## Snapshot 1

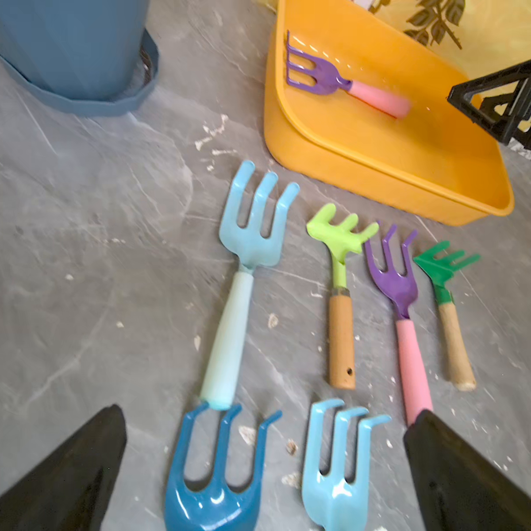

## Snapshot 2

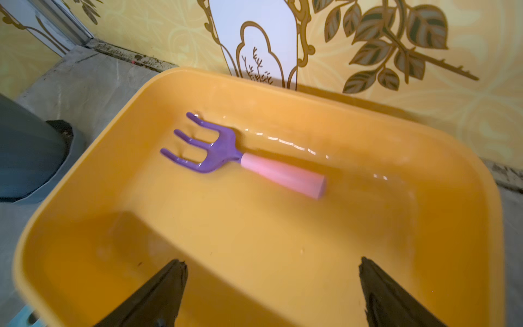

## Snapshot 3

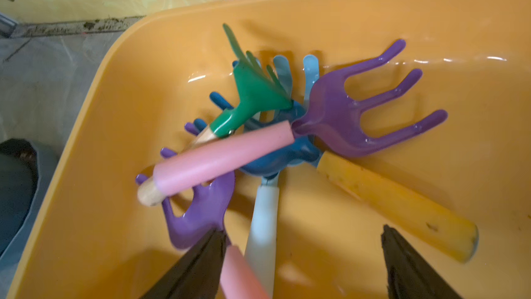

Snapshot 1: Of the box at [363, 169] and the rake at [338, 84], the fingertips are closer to the box.
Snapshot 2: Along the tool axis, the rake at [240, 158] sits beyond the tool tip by 146mm.
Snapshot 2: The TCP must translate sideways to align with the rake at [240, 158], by 32mm left.
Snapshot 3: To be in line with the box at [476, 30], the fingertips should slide 139mm right.
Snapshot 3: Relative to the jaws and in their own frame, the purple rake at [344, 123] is 37mm right, 12mm up and 83mm forward.
